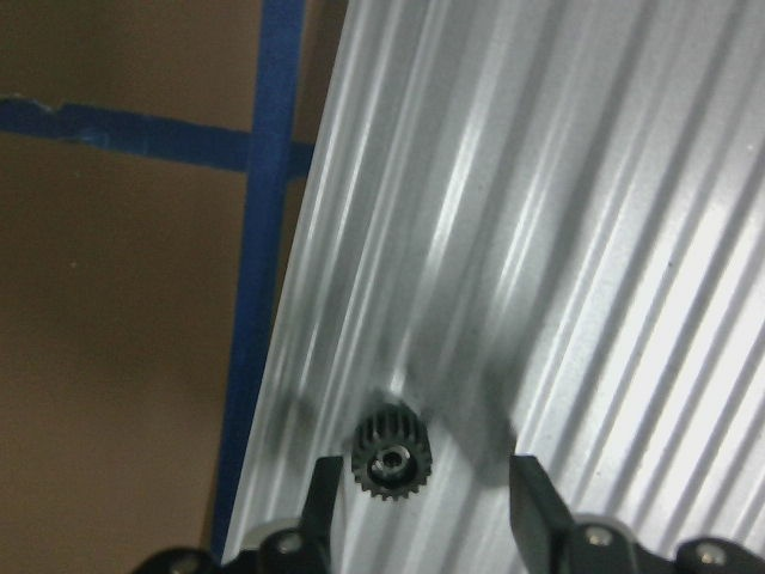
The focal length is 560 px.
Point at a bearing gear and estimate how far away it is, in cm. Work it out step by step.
Pixel: (391, 459)
Opposite edges: (392, 404), (392, 498)
Span in pixels = 498 − 404 = 94 px
Real span ≈ 2.4 cm
Distance from the camera = focal length × real span / span in pixels = 560 × 2.4 / 94 = 14.3 cm
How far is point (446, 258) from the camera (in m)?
0.14
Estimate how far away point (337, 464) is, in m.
0.15
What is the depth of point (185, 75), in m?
0.14
